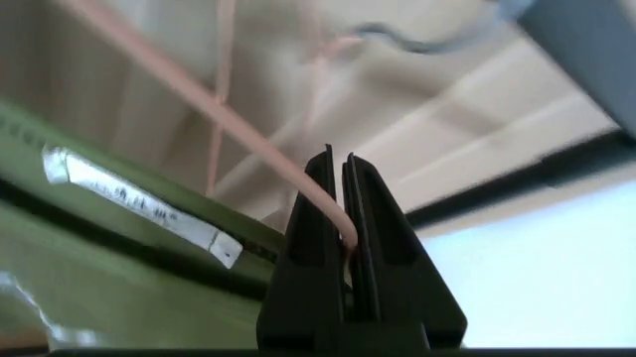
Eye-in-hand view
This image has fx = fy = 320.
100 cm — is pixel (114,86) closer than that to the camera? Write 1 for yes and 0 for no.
1
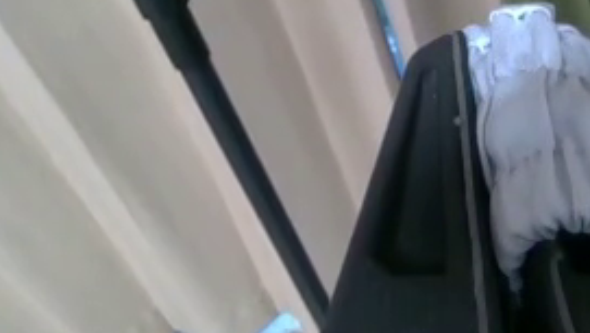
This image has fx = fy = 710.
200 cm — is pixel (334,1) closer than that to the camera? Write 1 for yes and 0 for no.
1
